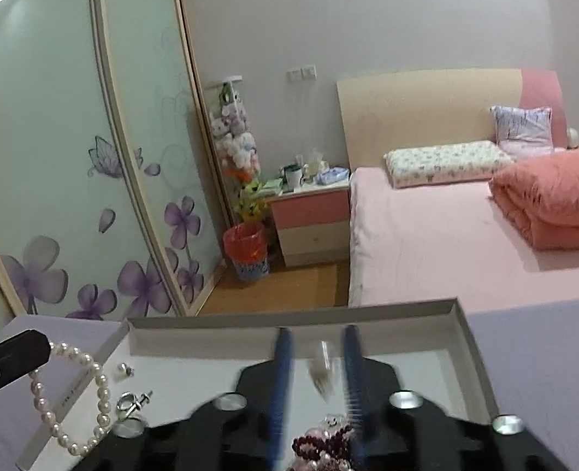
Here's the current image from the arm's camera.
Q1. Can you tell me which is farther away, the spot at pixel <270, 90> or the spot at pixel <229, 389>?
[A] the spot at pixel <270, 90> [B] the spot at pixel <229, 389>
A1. A

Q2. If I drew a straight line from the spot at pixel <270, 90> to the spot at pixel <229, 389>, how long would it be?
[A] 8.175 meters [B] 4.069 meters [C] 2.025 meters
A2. C

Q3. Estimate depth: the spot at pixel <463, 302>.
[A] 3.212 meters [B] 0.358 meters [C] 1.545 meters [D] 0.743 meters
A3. D

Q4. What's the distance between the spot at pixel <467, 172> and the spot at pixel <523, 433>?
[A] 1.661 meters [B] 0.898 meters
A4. A

